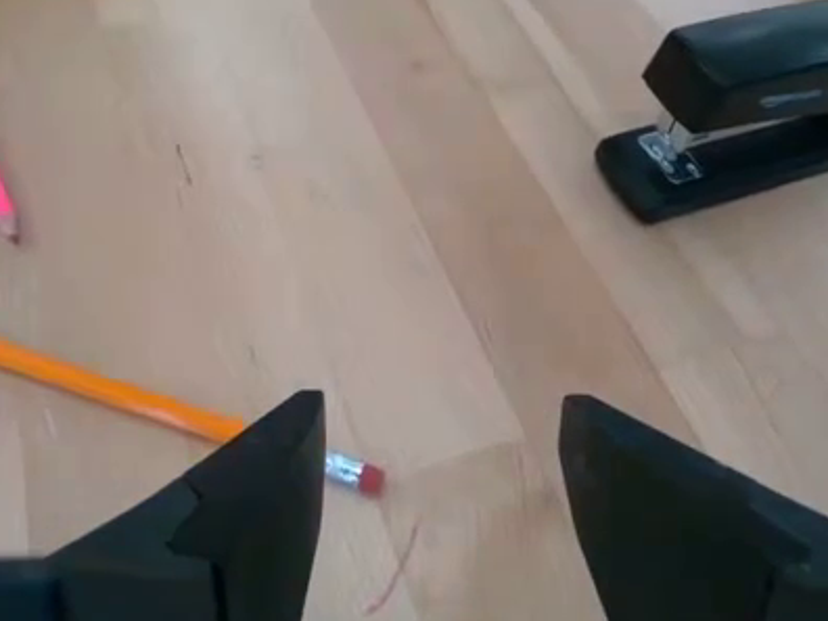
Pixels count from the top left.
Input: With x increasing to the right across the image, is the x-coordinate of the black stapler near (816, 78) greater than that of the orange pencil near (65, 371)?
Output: yes
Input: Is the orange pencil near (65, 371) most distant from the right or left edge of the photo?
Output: right
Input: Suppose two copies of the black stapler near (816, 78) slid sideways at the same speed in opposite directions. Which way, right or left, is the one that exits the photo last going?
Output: left
